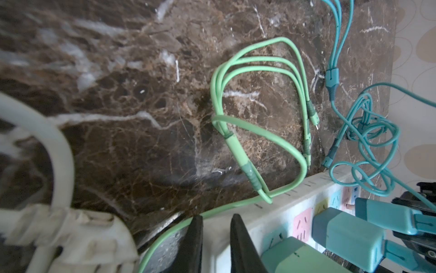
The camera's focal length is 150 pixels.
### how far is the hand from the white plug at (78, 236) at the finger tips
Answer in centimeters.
The white plug at (78, 236) is 7 cm away.

